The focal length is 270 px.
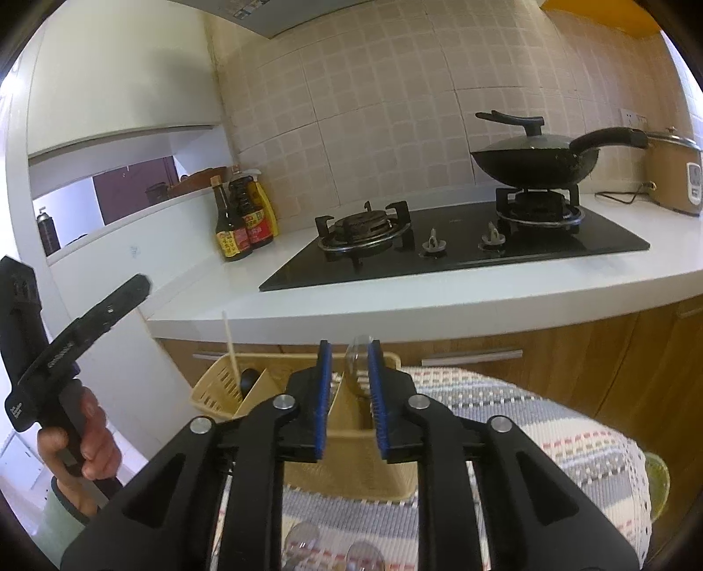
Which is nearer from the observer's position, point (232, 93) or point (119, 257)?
point (119, 257)

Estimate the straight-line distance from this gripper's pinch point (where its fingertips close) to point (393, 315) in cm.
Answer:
19.4

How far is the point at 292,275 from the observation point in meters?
0.50

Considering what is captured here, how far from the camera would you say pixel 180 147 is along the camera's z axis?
0.85 m

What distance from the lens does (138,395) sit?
46.6 centimetres

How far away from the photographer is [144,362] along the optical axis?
0.51m

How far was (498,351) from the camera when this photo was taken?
0.32 meters

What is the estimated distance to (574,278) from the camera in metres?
0.26

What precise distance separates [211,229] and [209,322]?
470 millimetres

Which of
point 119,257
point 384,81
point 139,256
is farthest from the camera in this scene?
point 384,81

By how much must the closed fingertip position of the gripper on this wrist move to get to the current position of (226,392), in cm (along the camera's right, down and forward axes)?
(-12.8, 7.2, 11.1)

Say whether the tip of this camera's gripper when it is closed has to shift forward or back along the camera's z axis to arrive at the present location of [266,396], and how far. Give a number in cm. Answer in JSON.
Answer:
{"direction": "forward", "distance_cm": 10.4}

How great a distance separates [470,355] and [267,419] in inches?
12.75

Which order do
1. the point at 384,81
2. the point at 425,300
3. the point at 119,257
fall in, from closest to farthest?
the point at 425,300, the point at 119,257, the point at 384,81

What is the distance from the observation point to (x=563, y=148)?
11.69 inches

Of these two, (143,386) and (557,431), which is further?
(143,386)

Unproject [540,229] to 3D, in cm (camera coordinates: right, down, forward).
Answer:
(35.5, -10.6, 40.7)

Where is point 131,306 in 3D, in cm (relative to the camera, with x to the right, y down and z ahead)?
(-15.9, 1.5, 14.8)

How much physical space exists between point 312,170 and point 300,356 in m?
0.78

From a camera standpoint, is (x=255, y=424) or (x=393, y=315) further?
(x=393, y=315)

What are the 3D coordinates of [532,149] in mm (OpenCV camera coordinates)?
(305, -230, 335)

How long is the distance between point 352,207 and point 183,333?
0.64 meters

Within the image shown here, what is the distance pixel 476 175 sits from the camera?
717mm

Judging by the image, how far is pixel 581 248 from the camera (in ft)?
0.99

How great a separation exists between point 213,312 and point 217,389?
25.3 cm

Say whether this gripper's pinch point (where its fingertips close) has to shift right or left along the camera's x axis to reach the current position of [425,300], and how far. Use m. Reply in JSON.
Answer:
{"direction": "right", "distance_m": 0.087}

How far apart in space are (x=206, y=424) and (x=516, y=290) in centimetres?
32.1
